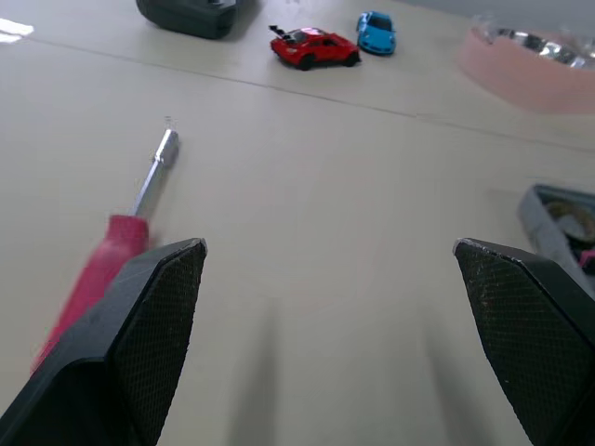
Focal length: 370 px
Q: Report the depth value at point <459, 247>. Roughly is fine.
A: Point <459, 247> sits about 0.10 metres away.
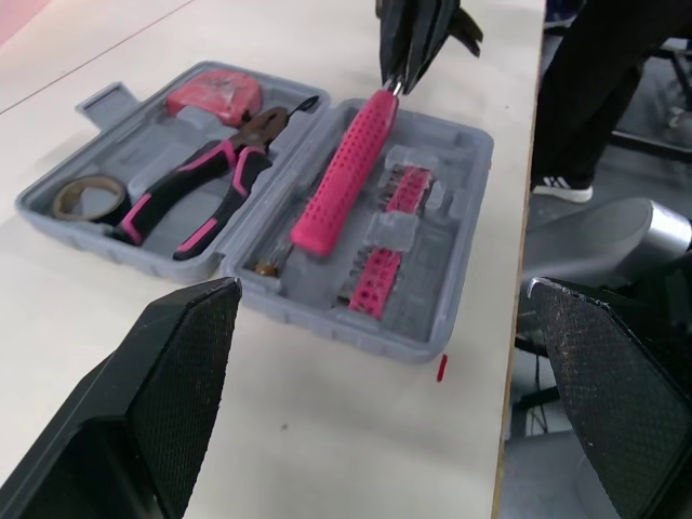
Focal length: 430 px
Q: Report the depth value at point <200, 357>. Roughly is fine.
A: Point <200, 357> sits about 0.08 metres away.
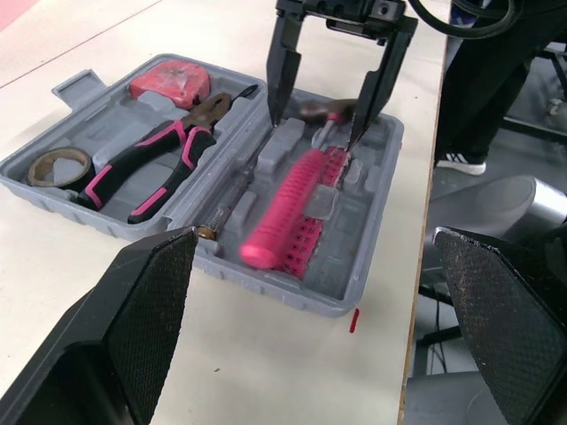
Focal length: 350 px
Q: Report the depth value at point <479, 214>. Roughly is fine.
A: Point <479, 214> sits about 0.39 metres away.
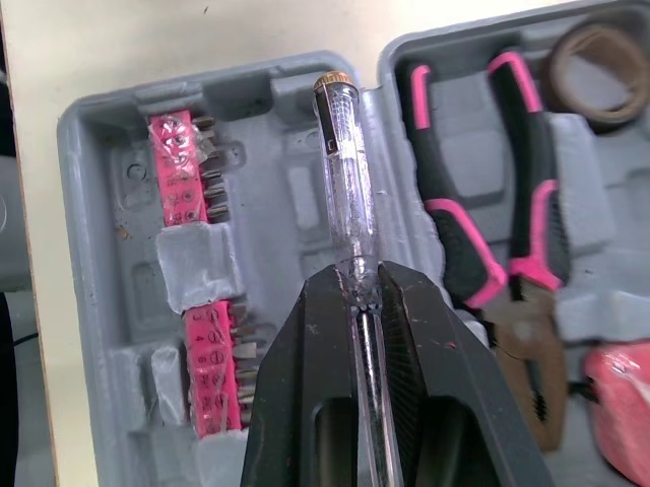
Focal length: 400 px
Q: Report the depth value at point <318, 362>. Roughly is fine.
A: Point <318, 362> sits about 0.06 metres away.
